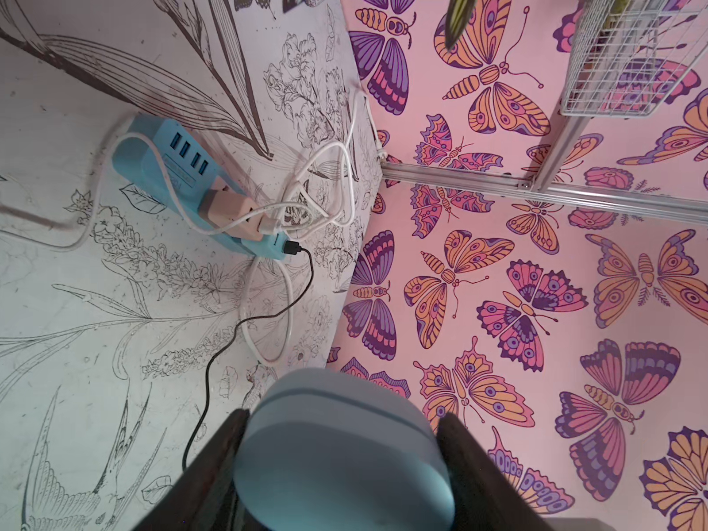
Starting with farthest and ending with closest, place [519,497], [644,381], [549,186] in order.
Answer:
[549,186] > [644,381] > [519,497]

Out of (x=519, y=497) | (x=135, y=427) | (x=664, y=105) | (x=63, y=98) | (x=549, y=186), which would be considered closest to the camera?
(x=519, y=497)

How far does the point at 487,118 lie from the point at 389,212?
32.6 centimetres

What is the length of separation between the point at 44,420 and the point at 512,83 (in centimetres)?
74.5

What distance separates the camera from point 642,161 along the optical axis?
1.978 feet

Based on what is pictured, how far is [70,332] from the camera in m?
0.211

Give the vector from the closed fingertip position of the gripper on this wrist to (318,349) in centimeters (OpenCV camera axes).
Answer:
(-7.9, 12.8, 57.9)

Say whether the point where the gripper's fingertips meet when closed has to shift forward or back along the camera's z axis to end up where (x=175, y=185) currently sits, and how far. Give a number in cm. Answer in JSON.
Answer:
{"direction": "forward", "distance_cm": 13.7}

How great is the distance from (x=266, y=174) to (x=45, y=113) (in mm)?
220

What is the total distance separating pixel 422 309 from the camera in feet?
2.466

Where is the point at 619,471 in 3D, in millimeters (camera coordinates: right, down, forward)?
(476, 346, 556)

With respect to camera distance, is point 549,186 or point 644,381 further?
point 549,186

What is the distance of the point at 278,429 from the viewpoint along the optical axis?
0.255 ft

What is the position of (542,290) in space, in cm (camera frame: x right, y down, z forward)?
(42.2, 5.3, 68.5)

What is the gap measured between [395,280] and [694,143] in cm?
60.1

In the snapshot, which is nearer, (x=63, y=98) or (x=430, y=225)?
(x=63, y=98)

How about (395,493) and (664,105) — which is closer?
(395,493)

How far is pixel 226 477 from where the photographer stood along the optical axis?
70 mm

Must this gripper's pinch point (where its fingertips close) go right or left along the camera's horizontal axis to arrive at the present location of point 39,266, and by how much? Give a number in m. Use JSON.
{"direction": "left", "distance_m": 0.201}

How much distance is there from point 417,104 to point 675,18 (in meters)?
0.385

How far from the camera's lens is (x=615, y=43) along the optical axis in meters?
0.357

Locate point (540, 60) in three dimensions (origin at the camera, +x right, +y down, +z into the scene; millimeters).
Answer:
(312, -322, 505)

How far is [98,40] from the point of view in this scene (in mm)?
191

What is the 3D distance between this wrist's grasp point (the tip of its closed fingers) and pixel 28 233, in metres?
0.226

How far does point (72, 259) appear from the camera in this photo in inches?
8.00

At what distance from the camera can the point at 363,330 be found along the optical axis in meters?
0.778

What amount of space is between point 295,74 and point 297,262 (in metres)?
0.259
